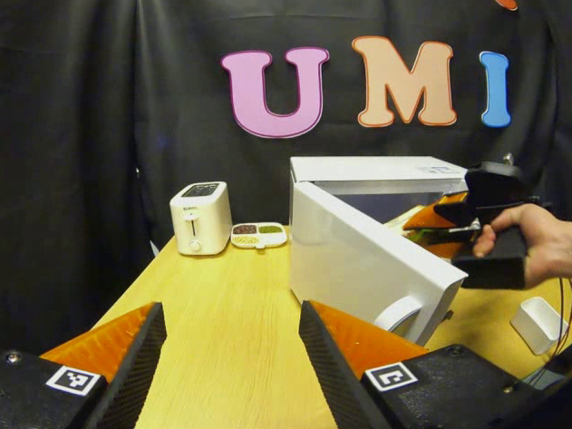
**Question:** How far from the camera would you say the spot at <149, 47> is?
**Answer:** 721 millimeters

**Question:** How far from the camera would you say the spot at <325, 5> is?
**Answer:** 681 millimeters

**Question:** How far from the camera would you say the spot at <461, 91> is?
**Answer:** 760 millimeters

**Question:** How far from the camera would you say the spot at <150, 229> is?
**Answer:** 968 millimeters

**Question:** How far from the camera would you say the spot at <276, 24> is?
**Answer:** 707 millimeters

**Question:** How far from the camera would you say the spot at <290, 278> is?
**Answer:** 557 millimeters

